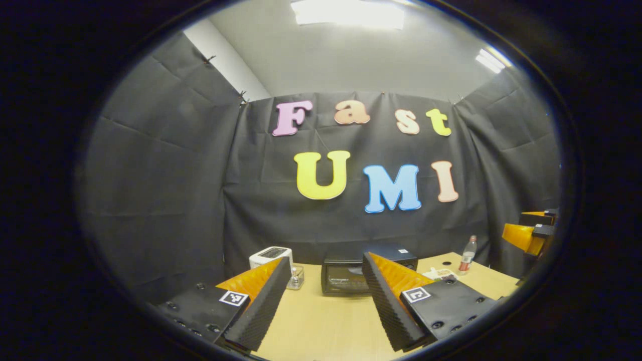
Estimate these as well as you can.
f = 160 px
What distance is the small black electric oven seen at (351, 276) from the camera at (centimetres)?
48.6
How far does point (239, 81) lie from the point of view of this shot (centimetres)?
135.1
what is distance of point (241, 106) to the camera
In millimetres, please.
1158
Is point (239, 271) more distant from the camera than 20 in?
yes
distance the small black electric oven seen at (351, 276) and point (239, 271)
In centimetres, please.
83.3
